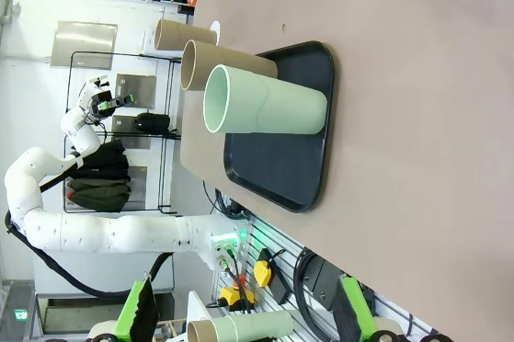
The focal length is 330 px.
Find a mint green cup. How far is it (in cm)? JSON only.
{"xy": [265, 100], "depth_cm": 39.5}
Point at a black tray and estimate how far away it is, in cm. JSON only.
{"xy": [293, 161], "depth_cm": 53.1}
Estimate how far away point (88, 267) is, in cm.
420.1
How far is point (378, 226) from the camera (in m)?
0.373
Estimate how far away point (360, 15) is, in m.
0.379
